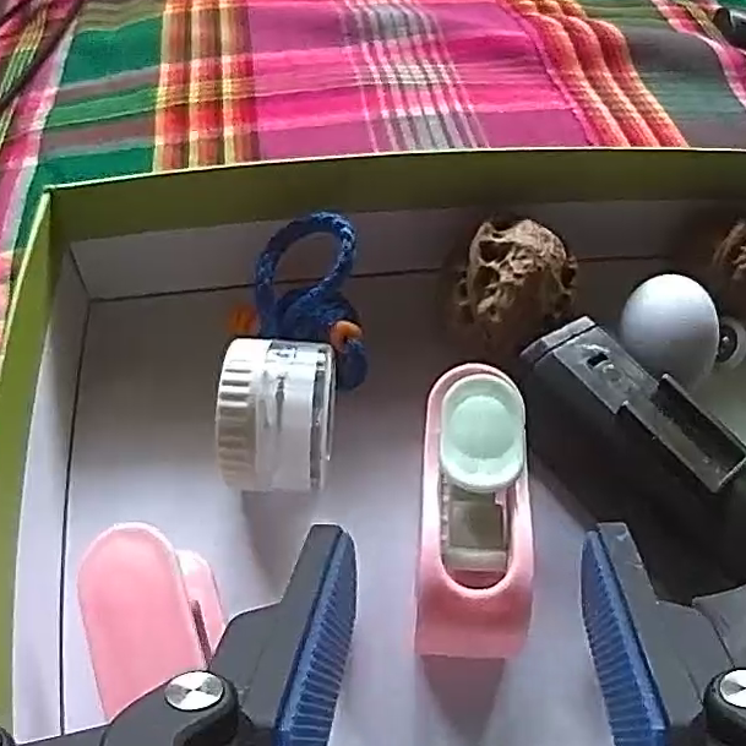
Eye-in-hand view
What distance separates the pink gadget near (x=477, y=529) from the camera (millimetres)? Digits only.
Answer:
116
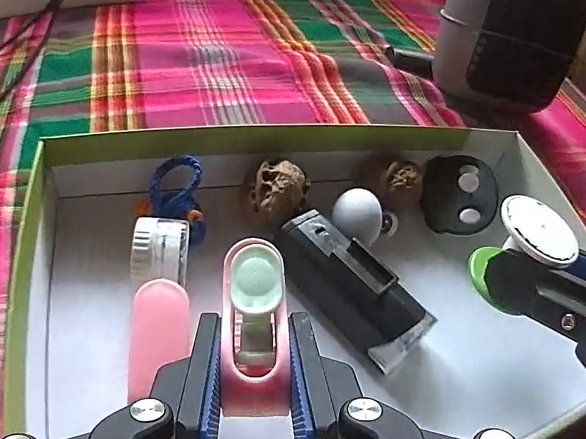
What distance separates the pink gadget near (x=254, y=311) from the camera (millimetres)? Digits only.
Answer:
110
